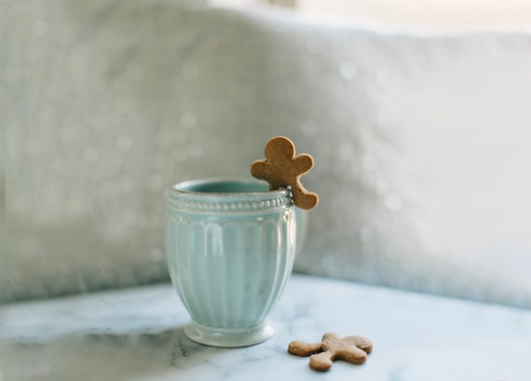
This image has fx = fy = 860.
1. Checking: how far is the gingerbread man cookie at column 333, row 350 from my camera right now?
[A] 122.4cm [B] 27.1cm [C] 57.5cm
C
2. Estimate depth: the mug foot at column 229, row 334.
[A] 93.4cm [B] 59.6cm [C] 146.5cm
B
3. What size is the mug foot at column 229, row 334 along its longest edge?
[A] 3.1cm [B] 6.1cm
B
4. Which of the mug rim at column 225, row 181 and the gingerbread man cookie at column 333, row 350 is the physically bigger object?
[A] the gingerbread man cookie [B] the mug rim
B
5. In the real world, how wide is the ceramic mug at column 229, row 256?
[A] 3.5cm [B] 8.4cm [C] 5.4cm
B
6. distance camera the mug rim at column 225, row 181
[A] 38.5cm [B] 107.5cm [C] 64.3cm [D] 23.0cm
C
